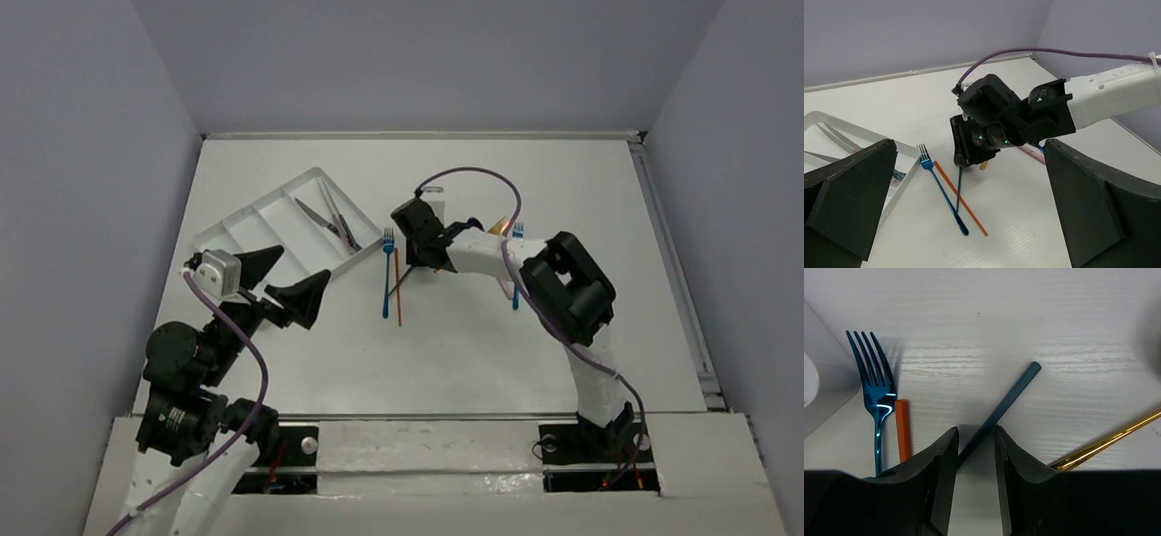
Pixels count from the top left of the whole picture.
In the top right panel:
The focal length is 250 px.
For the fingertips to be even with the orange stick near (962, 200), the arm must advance 10 cm.
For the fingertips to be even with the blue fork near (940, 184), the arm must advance 13 cm.
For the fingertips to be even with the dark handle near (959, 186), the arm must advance 13 cm.
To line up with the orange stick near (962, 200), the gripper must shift left.
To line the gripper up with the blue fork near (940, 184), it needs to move 7 cm left.
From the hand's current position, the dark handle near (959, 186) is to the left.
